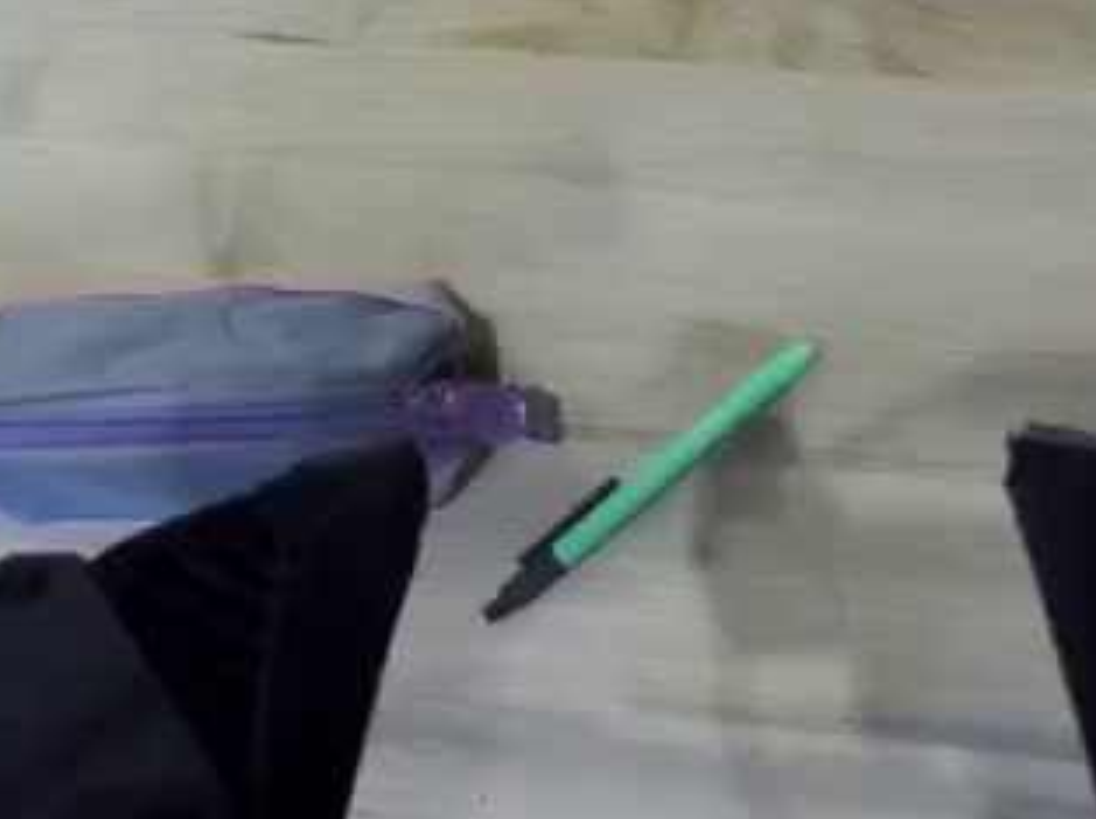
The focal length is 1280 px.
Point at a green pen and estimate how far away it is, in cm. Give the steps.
Pixel: (628, 495)
Endpoints: (484, 611), (812, 343)
Size in pixels = √((812 - 484)² + (611 - 343)²) = 424 px
Real size ≈ 14.6 cm
Depth = focal length · real size / size in pixels = 1280 · 14.6 / 424 = 44.1 cm
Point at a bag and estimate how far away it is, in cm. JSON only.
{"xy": [89, 407], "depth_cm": 36.4}
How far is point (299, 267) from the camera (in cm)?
46.4
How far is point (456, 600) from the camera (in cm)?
44.9
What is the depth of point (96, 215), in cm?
47.5
